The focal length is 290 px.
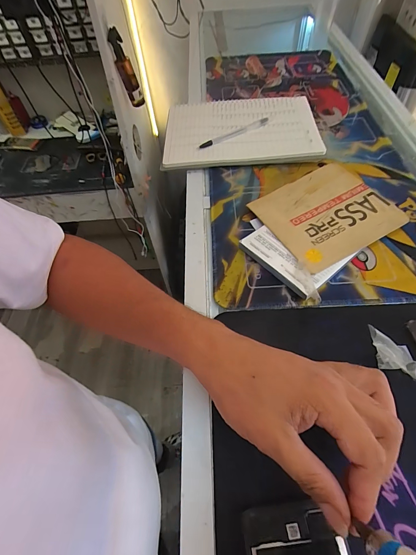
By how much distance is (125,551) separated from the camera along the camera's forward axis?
0.239 meters

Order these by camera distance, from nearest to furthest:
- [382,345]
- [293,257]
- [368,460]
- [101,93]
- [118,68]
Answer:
1. [368,460]
2. [382,345]
3. [293,257]
4. [118,68]
5. [101,93]

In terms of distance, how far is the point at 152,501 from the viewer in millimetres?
296

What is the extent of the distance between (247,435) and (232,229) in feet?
0.850

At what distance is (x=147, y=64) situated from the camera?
117.4cm

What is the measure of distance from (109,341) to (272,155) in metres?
1.244

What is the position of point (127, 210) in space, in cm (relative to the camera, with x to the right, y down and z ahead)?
(-27.1, -22.3, 96.6)

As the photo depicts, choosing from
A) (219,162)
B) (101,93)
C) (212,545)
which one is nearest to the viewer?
(212,545)

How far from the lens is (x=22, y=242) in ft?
0.901

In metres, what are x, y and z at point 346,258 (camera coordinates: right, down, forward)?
(0.166, -0.023, 0.346)

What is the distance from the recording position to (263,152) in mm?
464

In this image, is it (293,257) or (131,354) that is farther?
(131,354)

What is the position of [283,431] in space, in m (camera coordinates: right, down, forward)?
(0.049, 0.100, 0.187)

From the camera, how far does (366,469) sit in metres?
0.175

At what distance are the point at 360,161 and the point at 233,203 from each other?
0.223 metres

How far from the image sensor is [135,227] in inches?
40.20

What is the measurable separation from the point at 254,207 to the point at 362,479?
12.35 inches

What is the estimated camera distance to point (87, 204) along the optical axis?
3.129 feet

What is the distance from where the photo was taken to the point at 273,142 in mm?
480

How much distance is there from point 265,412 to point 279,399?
13mm

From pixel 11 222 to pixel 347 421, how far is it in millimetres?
323

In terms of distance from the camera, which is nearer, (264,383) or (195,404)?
(264,383)
